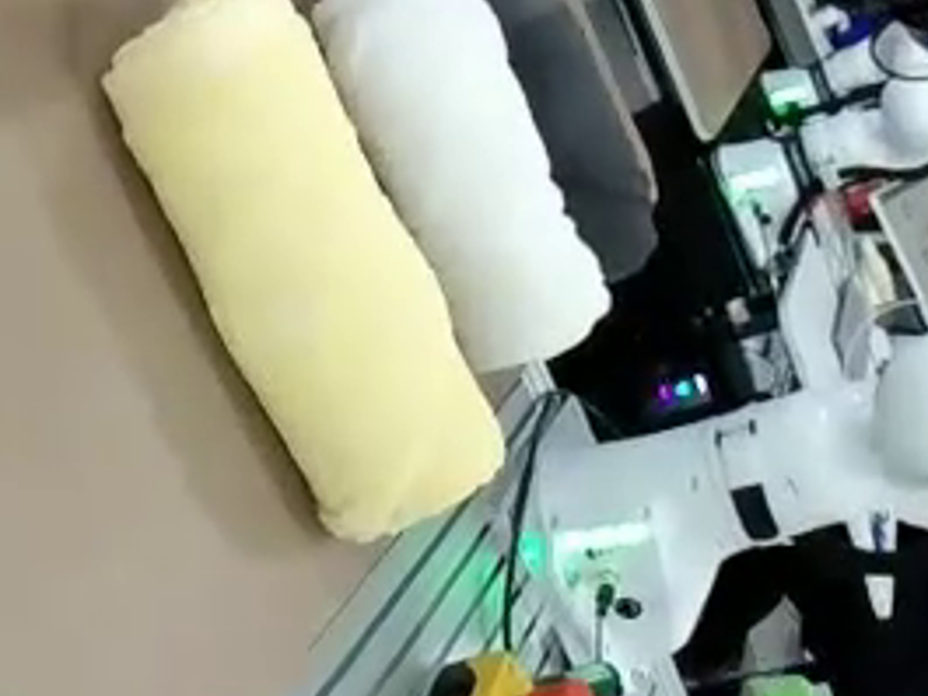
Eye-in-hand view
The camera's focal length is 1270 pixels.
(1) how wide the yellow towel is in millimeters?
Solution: 76 millimetres.
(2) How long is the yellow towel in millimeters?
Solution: 206 millimetres.
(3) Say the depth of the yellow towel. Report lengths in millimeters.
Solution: 453 millimetres.
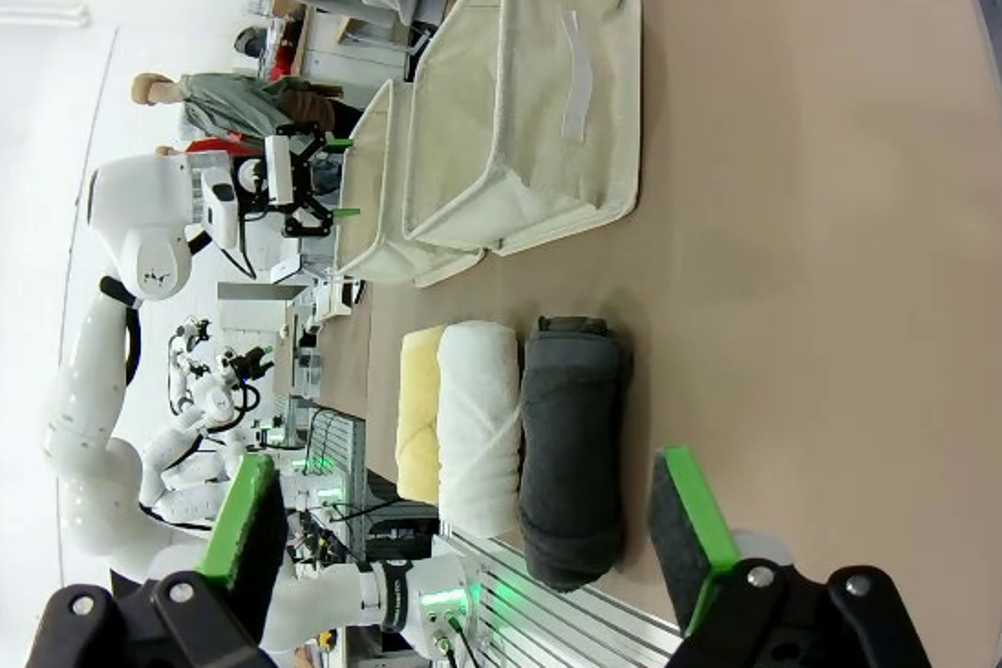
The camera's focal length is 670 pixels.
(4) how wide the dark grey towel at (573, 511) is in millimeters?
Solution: 72 millimetres.
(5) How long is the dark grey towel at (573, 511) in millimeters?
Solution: 211 millimetres.
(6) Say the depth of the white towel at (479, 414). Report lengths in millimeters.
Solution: 641 millimetres.
